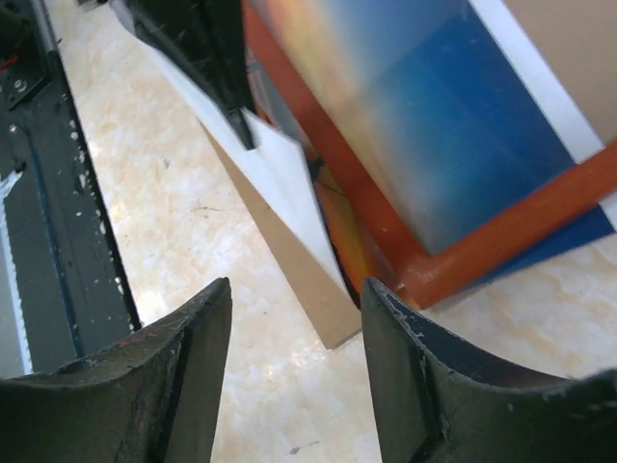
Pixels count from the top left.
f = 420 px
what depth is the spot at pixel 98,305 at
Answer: Around 366 mm.
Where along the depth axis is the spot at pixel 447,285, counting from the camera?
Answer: Its depth is about 233 mm.
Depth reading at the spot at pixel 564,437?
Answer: 39 mm or so.
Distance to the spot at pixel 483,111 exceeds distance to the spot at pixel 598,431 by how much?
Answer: 237 mm.
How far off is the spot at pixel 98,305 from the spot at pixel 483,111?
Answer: The distance is about 346 mm.
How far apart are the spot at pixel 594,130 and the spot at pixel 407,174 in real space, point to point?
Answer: ~110 mm
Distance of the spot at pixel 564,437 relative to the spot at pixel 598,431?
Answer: The distance is about 5 mm.
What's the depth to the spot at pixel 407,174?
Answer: 282 mm.
